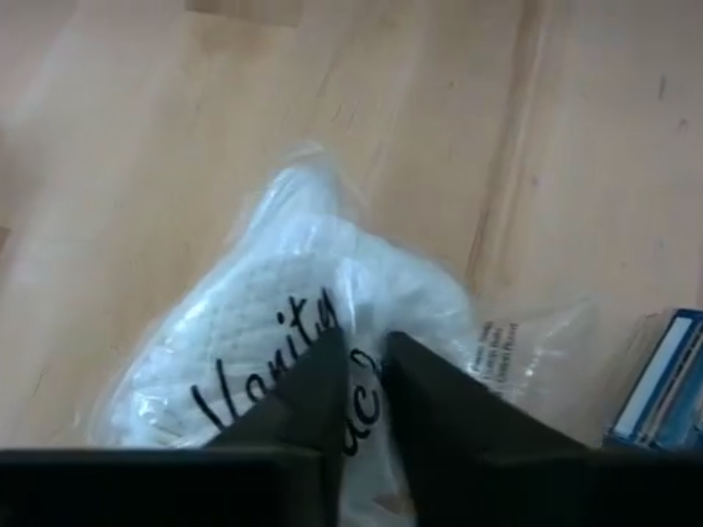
When the white crinkly packet at pixel (290, 314) and the spot at pixel (175, 283) are compared by camera distance, the farther is the spot at pixel (175, 283).
The range from the camera to the spot at pixel (445, 172) is 13.7 centimetres.
The straight-line distance between the spot at pixel (445, 172) and the white crinkly packet at pixel (290, 314) is 6.3 centimetres.
Going straight from the spot at pixel (175, 283) to the spot at pixel (290, 41) covers 8.7 centimetres.
The camera sees the spot at pixel (571, 334) at a depth of 12.1 centimetres.
Measured point to point, the spot at pixel (28, 85) and the spot at pixel (242, 236) are 10.1 centimetres apart.
